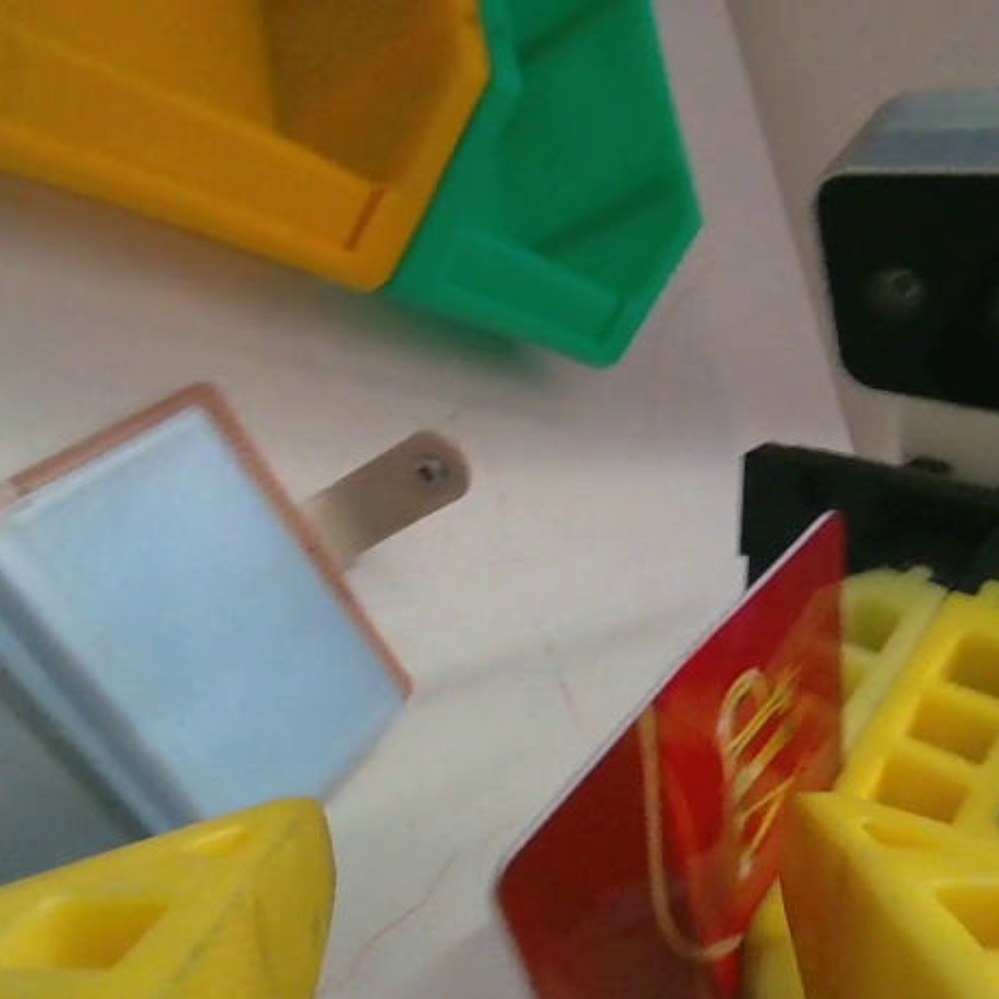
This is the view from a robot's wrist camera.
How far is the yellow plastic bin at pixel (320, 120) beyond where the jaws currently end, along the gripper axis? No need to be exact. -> 8 inches
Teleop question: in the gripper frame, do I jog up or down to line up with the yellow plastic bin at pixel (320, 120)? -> up
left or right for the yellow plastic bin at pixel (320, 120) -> left
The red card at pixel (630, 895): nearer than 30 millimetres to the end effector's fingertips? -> yes
